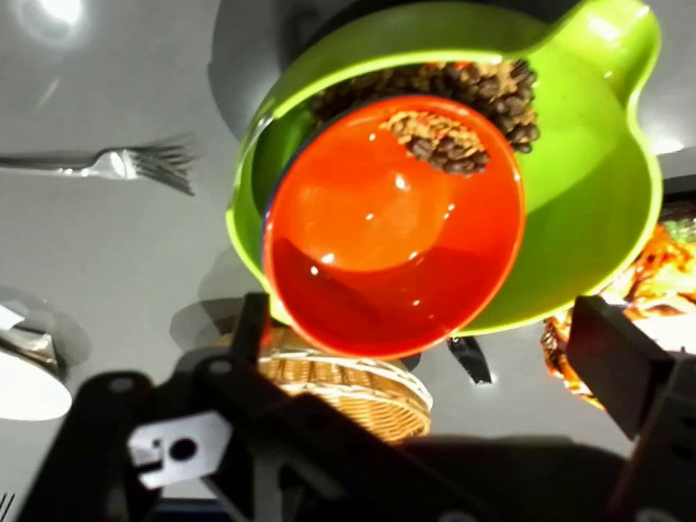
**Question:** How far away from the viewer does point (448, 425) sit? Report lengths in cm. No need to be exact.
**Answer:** That's 65 cm.

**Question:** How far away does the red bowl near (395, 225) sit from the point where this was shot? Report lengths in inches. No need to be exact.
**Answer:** Estimated at 13 in.

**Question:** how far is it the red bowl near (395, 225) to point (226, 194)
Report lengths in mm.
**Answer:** Somewhere around 118 mm.

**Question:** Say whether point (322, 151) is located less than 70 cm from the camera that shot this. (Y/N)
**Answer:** Y

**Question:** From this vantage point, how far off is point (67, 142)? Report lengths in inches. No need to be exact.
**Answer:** 13 in from the camera.

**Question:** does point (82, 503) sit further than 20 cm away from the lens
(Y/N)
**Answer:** N

